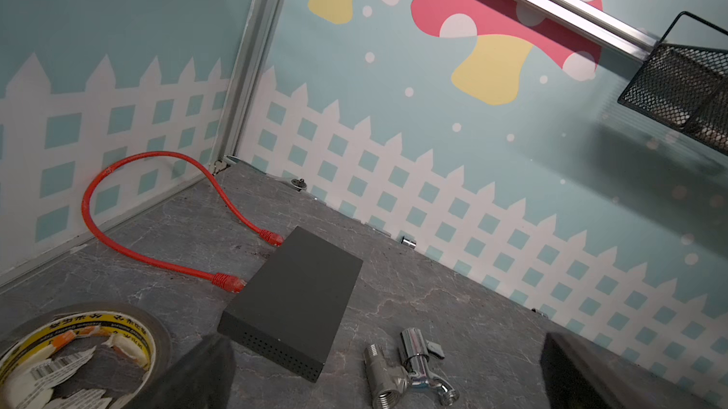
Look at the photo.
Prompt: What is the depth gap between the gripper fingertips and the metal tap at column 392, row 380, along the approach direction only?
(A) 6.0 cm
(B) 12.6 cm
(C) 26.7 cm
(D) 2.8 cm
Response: B

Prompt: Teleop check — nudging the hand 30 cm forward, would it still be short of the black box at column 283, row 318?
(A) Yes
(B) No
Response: B

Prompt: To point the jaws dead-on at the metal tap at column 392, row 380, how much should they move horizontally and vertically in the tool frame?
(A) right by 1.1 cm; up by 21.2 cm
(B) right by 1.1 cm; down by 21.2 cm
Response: B

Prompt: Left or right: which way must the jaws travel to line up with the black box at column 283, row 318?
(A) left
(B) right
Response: A

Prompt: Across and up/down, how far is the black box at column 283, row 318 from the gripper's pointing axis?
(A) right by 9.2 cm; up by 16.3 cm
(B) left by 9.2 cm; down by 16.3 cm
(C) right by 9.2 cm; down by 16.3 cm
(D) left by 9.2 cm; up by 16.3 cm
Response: B

